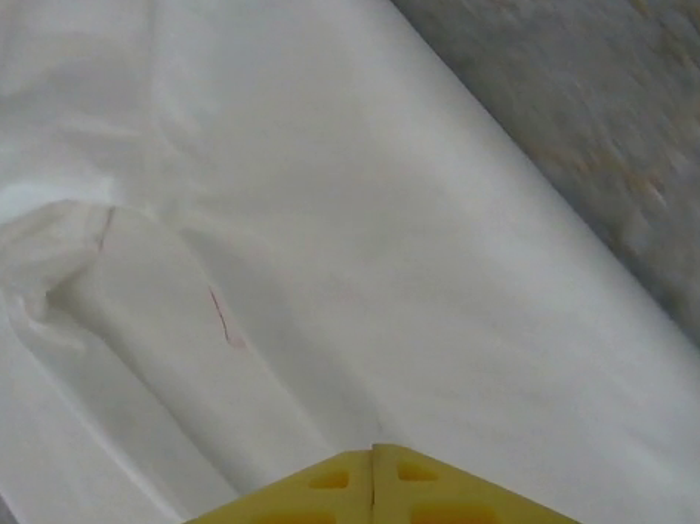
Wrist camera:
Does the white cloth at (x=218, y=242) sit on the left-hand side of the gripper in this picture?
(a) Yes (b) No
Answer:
(a)
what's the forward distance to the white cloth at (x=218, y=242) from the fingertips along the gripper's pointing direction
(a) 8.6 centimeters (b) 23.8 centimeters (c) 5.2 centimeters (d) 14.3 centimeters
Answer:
(d)
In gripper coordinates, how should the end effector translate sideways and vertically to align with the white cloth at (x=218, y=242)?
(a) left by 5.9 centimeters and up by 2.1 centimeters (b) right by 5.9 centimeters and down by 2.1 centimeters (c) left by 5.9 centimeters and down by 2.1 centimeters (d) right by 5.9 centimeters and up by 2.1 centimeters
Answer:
(c)
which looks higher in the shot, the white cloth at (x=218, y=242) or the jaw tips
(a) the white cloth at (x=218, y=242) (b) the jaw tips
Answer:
(a)
